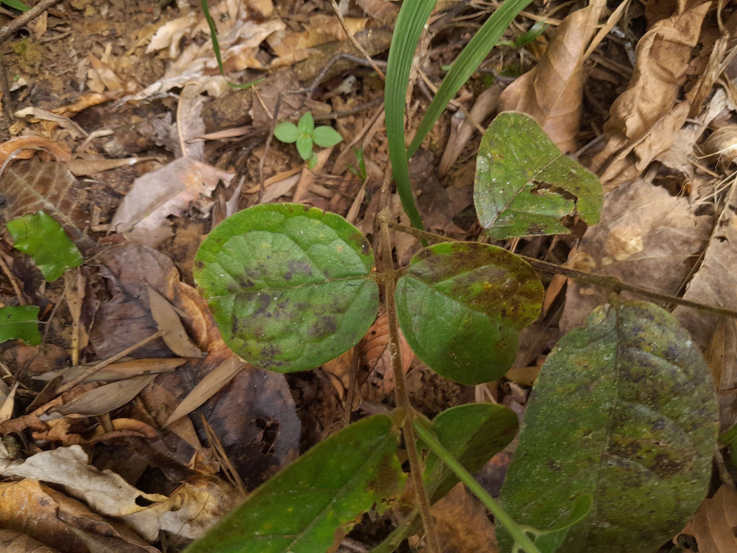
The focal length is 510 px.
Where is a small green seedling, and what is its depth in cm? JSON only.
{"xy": [307, 136], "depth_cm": 25.5}
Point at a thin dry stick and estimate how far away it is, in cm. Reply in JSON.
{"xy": [96, 369], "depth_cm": 22.5}
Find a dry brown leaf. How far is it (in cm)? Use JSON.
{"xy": [637, 246], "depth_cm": 21.9}
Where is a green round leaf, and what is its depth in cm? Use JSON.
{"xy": [288, 284], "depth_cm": 16.8}
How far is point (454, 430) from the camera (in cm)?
16.2
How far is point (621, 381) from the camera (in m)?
0.17
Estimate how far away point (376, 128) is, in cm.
26.3
